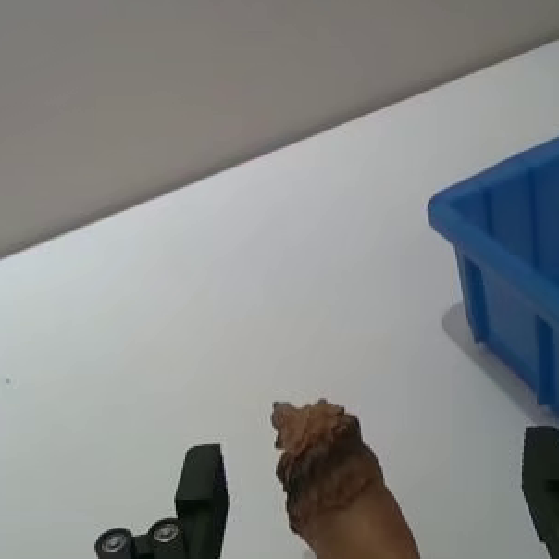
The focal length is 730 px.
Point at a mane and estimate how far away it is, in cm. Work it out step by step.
Location: (324, 452)
Opposite edges: (281, 484), (361, 438)
Span in the image = √((361 − 281)² + (484 − 438)²) = 92 px
True span ≈ 2.6 cm
Distance = focal length × true span ÷ span in the image = 730 × 2.6 ÷ 92 = 20.6 cm
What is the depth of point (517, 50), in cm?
60.7
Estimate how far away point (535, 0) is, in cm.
59.5
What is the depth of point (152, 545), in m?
0.157
